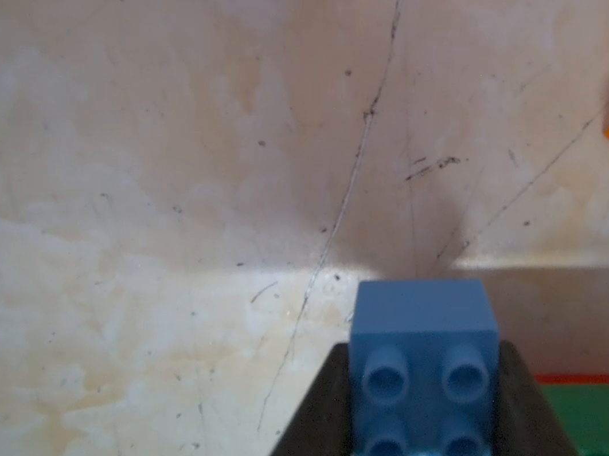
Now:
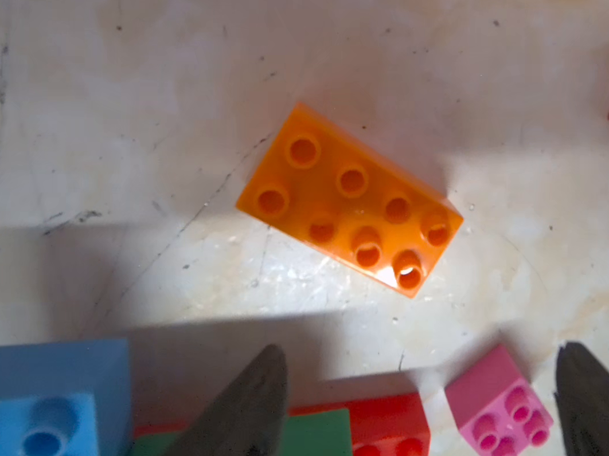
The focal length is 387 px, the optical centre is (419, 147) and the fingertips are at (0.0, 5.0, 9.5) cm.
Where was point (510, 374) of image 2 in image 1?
out of view
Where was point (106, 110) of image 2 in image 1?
[484, 46]
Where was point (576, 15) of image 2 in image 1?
out of view
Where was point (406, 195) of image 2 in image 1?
out of view
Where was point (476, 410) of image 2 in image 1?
out of view
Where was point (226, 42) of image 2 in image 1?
out of view
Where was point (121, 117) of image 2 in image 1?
[496, 54]
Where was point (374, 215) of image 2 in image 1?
out of view
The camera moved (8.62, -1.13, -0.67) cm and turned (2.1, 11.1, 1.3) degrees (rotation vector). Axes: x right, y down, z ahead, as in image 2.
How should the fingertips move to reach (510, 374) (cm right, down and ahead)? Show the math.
Same point in image 1: out of view, so can't triangulate
Estimated depth ≈ 15.3 cm
Right of the camera ≈ 3.6 cm
Down from the camera ≈ 8.4 cm
From the fingertips = (right, down, depth) - fingertips = (3.6, 8.4, 15.3) - (0.0, 5.0, 9.5) = (3.6, 3.4, 5.8) cm
Would the fingertips close on that exact spot? no
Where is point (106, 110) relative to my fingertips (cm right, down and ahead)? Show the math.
Same point in image 1: (484, 46)
Lens distortion: small
Without the rotation = (484, 46) rotated by (-2.1, -11.1, -1.3) degrees = (406, 62)
Disparity in x = 406 - 106 = 300 px
Pixels from centre = 406 - 419 = -13 px
Depth = (focal length · move right - pixels from centre · move ahead) / disparity = (387 · 8.62 - (-13) · (-0.67)) / 300 = (3335.94 - 8.71) / 300 = 3327.23 / 300 = 11.1 cm
Right of the camera = (x - centre x) · depth / focal length = (106 - 419) · 11.1 / 387 = -9.0 cm
Down from the camera = (y - centre y) · depth / focal length = (110 - 147) · 11.1 / 387 = -1.1 cm
From the fingertips = (right, down, depth) - fingertips = (-9.0, -1.1, 11.1) - (0.0, 5.0, 9.5) = (-9.0, -6.1, 1.6) cm
Would the fingertips close on that exact spot? no
